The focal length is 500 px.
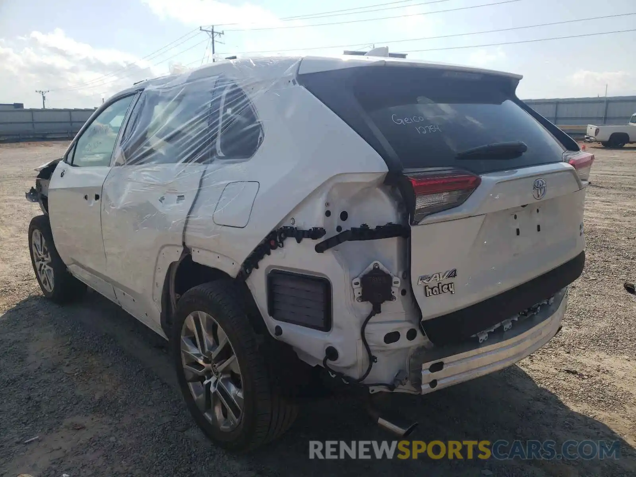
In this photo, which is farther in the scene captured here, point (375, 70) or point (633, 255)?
point (633, 255)

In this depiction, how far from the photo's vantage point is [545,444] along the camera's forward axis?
269 centimetres

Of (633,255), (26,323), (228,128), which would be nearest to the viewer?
(228,128)

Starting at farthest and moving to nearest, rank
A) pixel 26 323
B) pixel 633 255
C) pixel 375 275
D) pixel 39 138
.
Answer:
1. pixel 39 138
2. pixel 633 255
3. pixel 26 323
4. pixel 375 275

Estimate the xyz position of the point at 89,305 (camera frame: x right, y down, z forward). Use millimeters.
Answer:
(-2230, 649, 4859)

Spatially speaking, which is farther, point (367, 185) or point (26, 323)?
point (26, 323)

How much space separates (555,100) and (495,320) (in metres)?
37.6

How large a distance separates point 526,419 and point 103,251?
10.1ft

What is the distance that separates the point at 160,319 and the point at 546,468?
234 cm

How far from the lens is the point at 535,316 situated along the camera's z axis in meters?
2.62

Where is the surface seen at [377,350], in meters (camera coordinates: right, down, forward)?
(0.25, 0.47, 2.09)

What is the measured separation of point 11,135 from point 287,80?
1639 inches

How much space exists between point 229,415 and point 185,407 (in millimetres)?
630

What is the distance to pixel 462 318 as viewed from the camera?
7.27 ft

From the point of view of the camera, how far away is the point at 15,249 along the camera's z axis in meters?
6.72

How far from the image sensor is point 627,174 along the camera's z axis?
533 inches

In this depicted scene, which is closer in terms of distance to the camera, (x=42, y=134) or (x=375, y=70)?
(x=375, y=70)

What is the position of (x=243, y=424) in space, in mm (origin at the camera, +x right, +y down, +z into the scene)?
(-369, 921, 2467)

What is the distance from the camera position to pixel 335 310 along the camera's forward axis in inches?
82.2

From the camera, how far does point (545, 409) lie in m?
3.00

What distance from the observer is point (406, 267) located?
2090mm

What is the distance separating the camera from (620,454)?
259 centimetres

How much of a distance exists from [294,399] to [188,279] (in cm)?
103
